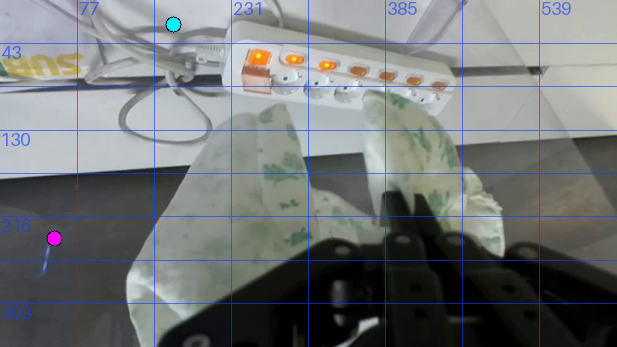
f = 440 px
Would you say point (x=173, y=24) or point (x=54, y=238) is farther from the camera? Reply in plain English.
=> Comparing how far point (x=173, y=24) and point (x=54, y=238) are from the camera, the farther is point (x=54, y=238).
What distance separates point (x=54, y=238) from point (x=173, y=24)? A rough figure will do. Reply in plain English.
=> Point (x=54, y=238) and point (x=173, y=24) sit about 361 mm from each other.
